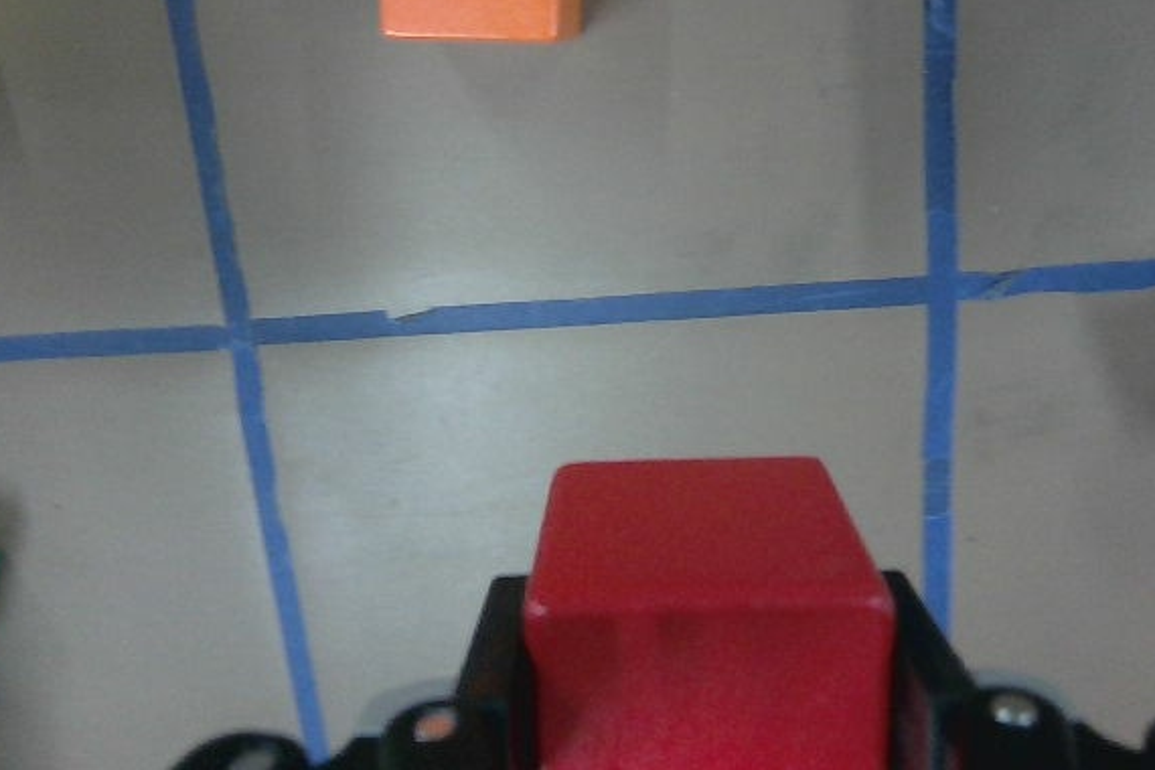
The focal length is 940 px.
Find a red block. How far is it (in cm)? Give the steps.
Position in the image: (710, 606)
Edges: (525, 613), (892, 613)
Apparent size = 892 − 525 = 367 px
Actual size ≈ 4.9 cm
Distance from the camera = focal length × actual size ÷ apparent size = 940 × 4.9 ÷ 367 = 12.6 cm
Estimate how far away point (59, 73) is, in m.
0.315
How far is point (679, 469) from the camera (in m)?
0.164
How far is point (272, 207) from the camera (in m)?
0.321
